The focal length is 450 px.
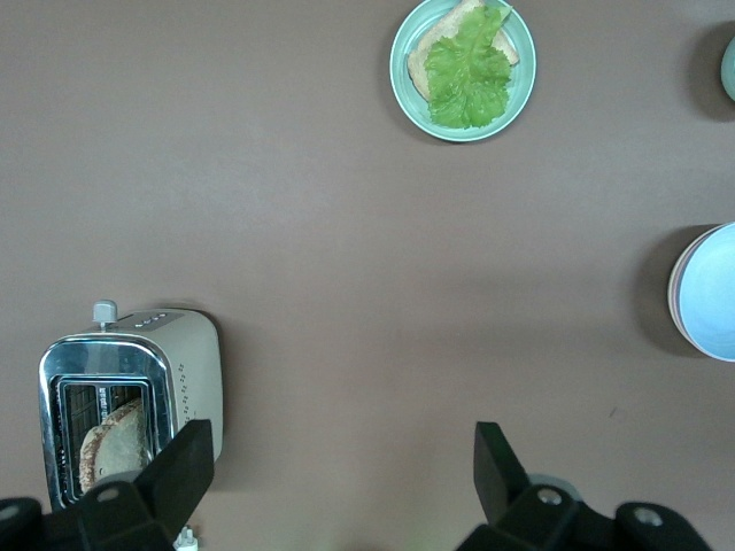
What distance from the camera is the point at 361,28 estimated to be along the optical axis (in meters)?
0.61

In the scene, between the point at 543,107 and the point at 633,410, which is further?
the point at 633,410

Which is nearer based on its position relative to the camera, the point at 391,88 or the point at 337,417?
the point at 391,88

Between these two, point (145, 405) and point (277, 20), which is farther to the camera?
point (277, 20)

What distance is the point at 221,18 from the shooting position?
60.6 centimetres

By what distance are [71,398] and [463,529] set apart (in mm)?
590

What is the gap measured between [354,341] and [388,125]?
31.6cm

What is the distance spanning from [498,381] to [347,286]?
0.890 ft

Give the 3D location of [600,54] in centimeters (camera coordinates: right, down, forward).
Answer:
(31.8, -31.5, 61.4)

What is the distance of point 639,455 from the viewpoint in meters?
0.69

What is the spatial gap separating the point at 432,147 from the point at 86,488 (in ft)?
1.90

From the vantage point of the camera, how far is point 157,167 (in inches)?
24.88

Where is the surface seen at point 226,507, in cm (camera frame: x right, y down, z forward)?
(-22.9, 36.1, 70.1)

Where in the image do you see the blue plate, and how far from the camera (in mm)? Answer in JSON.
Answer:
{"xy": [710, 293], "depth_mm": 632}

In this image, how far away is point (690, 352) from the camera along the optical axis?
670mm

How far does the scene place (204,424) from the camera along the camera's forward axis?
14.3cm

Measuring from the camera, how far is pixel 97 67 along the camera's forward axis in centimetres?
61.4

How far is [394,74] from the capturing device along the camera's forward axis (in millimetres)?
600
